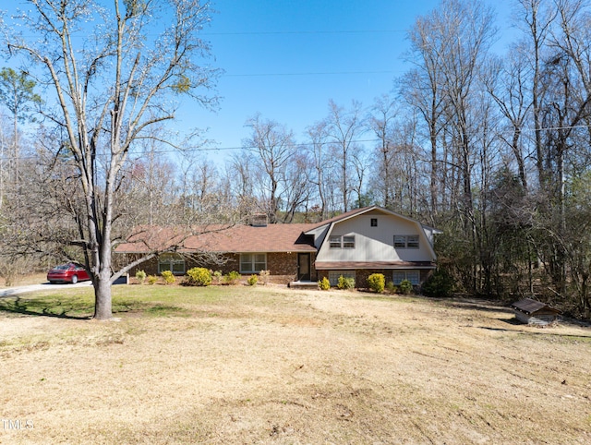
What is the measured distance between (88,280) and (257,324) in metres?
20.0

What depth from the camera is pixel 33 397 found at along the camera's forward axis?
556 centimetres

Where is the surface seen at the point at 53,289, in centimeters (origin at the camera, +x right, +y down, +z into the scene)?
(-1382, 382, 2055)

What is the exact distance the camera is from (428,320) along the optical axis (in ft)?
44.1

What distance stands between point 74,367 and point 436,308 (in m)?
14.5

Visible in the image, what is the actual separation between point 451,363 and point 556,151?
60.8 ft

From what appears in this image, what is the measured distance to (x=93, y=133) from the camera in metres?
12.2

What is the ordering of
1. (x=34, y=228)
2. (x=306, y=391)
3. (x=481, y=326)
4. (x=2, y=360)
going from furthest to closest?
(x=481, y=326) > (x=34, y=228) > (x=2, y=360) > (x=306, y=391)

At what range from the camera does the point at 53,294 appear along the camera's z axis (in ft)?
59.8

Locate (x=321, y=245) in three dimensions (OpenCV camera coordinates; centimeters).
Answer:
(169, 145, 2312)

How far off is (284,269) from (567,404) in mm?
18623

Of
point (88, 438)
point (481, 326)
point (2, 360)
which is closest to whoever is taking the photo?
point (88, 438)

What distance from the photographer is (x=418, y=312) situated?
15383mm

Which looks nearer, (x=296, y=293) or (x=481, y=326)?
(x=481, y=326)

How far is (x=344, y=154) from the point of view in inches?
1549

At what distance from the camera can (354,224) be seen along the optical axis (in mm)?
23531

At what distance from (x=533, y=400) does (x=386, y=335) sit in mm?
4931

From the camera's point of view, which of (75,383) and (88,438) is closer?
(88,438)

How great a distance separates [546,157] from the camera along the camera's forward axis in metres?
21.6

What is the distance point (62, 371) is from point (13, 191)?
7.76 meters

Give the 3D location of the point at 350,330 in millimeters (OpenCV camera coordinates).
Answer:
(1729, 3385, 11336)

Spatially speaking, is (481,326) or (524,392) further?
(481,326)

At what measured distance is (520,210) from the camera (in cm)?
1612
